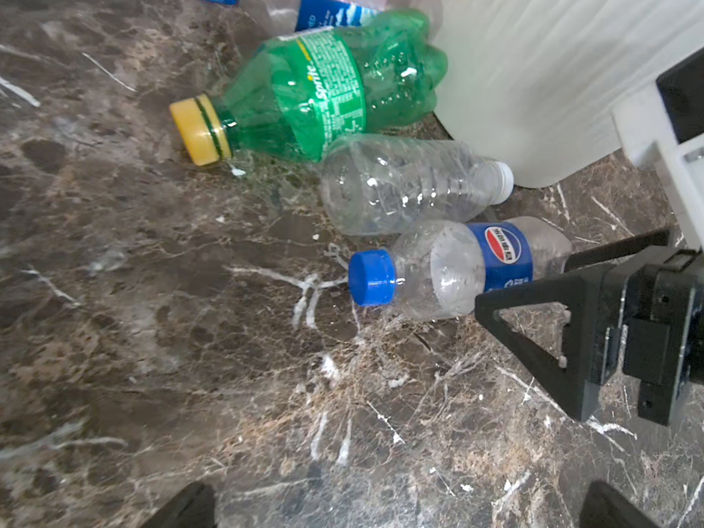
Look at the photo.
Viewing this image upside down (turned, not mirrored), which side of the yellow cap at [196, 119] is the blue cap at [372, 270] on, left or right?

left

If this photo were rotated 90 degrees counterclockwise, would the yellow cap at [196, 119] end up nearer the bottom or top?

bottom

